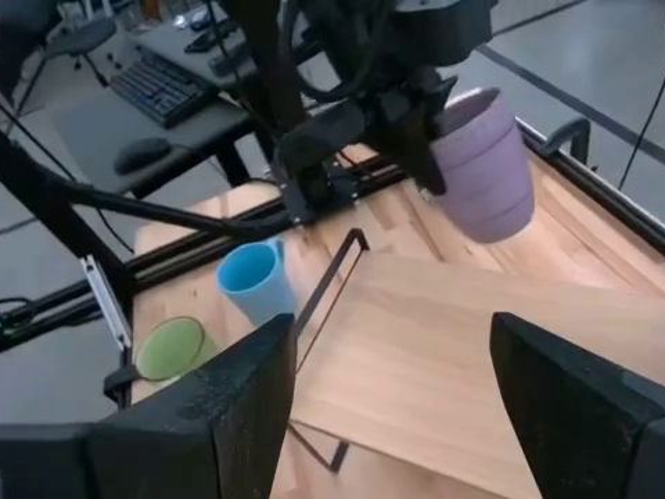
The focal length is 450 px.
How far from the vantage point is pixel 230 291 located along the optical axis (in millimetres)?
583

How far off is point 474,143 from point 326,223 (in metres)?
0.471

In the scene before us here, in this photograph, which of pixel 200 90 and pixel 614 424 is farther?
pixel 200 90

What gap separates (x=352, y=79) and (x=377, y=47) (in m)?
0.026

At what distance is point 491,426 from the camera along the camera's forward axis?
1.111ft

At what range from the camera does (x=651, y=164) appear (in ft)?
5.924

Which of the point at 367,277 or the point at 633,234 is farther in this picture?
the point at 633,234

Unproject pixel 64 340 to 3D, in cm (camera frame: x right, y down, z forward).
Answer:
(-113.0, 38.4, 194.7)

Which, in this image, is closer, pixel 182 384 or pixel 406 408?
pixel 182 384

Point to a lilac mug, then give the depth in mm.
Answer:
(480, 165), 323 mm

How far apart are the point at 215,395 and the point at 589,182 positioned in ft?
2.382

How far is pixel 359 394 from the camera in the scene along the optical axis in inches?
15.29

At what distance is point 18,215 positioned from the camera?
2.698m

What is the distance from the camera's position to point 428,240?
68.2cm

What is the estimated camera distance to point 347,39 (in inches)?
11.11

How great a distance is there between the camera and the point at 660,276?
1.752 feet

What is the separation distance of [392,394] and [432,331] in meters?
0.069

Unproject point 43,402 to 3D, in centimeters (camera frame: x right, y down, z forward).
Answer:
(-109.7, 58.3, 175.3)
